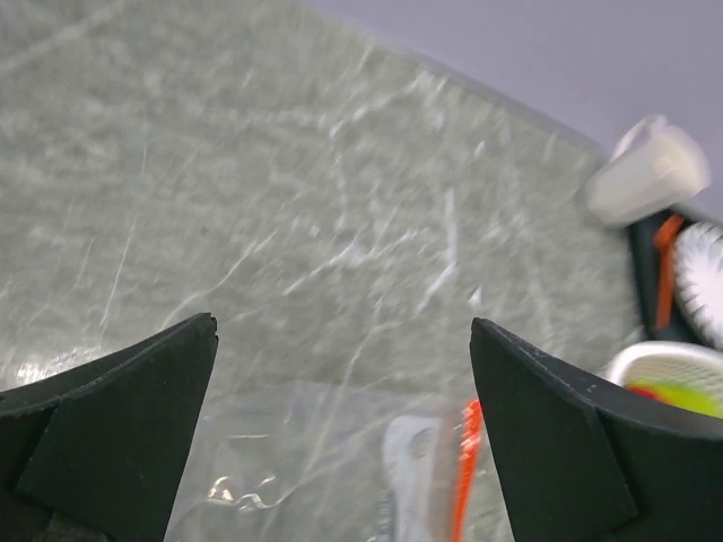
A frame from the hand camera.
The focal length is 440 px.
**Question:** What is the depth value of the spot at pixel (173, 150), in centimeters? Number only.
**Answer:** 36.7

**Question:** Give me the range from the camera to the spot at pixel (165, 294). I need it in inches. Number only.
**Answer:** 12.8

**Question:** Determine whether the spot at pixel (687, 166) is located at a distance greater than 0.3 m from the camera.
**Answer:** yes

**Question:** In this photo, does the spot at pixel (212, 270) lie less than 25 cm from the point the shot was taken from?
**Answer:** no

